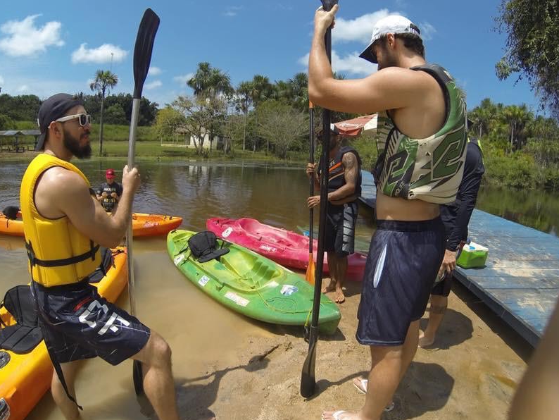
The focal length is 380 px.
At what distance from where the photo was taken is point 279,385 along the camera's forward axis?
3.57 metres

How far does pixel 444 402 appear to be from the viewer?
3.37m

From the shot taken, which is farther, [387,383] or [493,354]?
[493,354]

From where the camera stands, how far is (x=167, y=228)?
30.1 ft

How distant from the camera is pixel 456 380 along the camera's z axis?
3715mm

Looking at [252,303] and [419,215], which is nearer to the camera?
[419,215]

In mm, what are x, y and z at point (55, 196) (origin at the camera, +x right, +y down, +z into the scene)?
(-1438, -85, 2422)

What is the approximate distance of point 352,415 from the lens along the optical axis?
289 cm

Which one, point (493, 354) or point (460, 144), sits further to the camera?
point (493, 354)

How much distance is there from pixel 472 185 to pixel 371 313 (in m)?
2.04

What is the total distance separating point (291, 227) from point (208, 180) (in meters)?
12.7

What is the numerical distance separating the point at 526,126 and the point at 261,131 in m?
29.0

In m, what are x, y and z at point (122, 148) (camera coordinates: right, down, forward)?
(-19.40, -7.66, 46.63)

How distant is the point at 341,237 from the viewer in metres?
5.47

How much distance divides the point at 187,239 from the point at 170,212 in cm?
613

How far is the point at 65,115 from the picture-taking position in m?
2.65

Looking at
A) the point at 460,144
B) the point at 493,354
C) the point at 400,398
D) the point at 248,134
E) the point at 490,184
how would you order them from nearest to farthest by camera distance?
the point at 460,144
the point at 400,398
the point at 493,354
the point at 490,184
the point at 248,134

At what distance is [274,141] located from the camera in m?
42.4

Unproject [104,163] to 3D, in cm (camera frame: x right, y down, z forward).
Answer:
(-1472, -390, 3172)

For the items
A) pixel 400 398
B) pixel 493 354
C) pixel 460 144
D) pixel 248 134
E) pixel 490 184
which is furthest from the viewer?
pixel 248 134

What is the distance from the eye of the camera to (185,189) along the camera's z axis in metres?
18.8

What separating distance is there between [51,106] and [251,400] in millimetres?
2870

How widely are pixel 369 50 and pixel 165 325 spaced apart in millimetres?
4353
